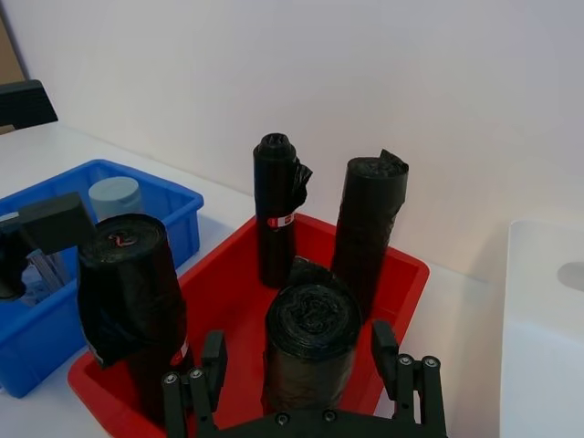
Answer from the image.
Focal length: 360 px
### How much farther than the surface at (384, 213) is the surface at (54, 182) from the camera (meters)? Number only.
0.131

### Say which is nearer to the lens: the surface at (127, 53) or the surface at (474, 295).
surface at (474, 295)

### How far back from the lens is the surface at (192, 298) (meters)? Number only.
0.309

### is the camera less than 0.5m away from the surface at (315, 238)
Return a boolean.
True

### Distance of the surface at (247, 271) from the lens (meters)? Number only.
0.375

### If I drew a straight line from the surface at (54, 182) to the surface at (247, 271), how long would it be (meters)? Number only.
0.247

### Tell me how far it is between the surface at (474, 295) and the surface at (127, 53). In meters, please. Number only.
0.561

